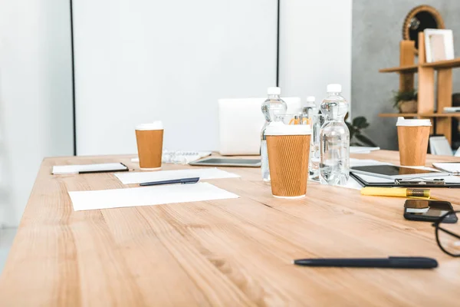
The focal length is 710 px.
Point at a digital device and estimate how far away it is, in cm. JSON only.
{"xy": [396, 172], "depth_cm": 137.7}
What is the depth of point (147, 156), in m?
1.673
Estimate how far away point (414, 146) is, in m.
1.590
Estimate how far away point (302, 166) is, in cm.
117.7
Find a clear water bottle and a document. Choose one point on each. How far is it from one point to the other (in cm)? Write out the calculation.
Clear water bottle: pixel (334, 139), depth ~ 138.5 cm
Document: pixel (147, 196), depth ~ 121.2 cm
Offset in the image plane ~ 35.7 cm
Depth offset = 138.5 - 121.2 = 17.3 cm
Straight-line distance = sqrt(offset in the image plane**2 + depth offset**2) = sqrt(35.7**2 + 17.3**2) = 39.7 cm
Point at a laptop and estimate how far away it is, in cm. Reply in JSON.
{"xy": [245, 124], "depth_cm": 204.1}
